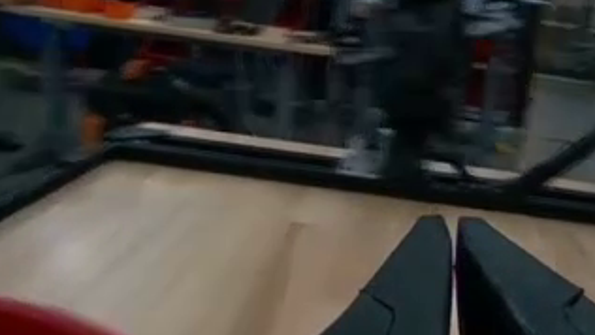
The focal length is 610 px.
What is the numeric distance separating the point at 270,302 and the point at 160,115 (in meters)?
2.326

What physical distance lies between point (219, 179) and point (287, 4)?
8.822 feet

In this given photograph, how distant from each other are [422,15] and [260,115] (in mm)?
2625

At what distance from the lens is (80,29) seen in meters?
3.264

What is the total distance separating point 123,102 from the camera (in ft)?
8.674

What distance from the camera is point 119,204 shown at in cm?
69.2

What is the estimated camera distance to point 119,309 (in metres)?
0.492

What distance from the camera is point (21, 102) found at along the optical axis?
3875 mm

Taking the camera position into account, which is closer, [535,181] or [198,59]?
[535,181]

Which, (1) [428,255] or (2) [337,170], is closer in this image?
(1) [428,255]

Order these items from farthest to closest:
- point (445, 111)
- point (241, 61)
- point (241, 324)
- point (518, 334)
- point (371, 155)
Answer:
point (241, 61) > point (371, 155) > point (445, 111) > point (241, 324) > point (518, 334)

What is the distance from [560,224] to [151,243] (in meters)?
0.471

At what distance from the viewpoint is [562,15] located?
431.3 centimetres

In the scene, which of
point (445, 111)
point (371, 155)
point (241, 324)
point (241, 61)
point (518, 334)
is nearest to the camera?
point (518, 334)

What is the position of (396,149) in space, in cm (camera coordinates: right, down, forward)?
(12.5, -2.2, 75.7)

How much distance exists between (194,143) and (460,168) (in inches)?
14.36

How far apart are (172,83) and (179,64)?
0.320 m

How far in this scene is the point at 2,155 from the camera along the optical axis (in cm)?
319.8

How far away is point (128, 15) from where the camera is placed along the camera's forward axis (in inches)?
118.30

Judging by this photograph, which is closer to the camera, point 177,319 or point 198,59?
point 177,319

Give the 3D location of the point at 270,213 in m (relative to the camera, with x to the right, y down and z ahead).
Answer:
(-0.027, 0.050, 0.690)

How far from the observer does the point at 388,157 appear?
2.516ft

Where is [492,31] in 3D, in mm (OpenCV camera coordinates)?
(194, -136, 582)
